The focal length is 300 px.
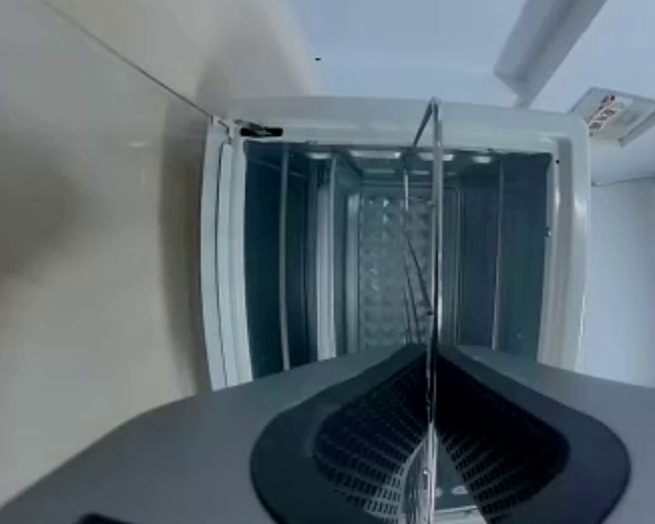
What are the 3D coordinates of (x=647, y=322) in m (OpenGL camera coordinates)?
(2.091, -0.574, -1.356)

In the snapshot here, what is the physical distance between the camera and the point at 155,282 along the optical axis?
0.585ft

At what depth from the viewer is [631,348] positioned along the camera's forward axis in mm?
1382

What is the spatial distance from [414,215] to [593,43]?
95.2 centimetres

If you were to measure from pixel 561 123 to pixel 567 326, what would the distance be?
0.147m

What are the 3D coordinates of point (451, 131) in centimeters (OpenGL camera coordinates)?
(7.5, 8.1, -16.6)

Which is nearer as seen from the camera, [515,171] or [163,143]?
[163,143]

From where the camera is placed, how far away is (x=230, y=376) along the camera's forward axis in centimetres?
21.7

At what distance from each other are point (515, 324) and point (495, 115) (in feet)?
0.572

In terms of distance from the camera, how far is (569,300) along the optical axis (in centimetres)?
16.8

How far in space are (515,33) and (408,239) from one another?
1.039 metres

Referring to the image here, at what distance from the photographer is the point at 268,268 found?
0.261m

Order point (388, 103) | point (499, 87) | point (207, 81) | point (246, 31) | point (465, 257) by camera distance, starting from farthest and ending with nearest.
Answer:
point (499, 87)
point (465, 257)
point (246, 31)
point (207, 81)
point (388, 103)

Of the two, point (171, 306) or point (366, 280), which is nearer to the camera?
point (171, 306)

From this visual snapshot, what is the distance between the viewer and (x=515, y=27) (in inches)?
29.03

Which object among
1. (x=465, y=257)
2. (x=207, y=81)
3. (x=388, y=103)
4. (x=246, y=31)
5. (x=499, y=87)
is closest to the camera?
(x=388, y=103)

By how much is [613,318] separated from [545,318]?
2.111 meters

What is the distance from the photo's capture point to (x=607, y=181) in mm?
1498

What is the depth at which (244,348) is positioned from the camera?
0.758ft

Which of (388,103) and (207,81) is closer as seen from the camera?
(388,103)

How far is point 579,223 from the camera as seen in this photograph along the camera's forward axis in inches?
6.16

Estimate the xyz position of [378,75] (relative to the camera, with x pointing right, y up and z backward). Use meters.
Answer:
(0.183, 0.812, -1.156)

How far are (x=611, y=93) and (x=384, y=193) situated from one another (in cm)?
126.4
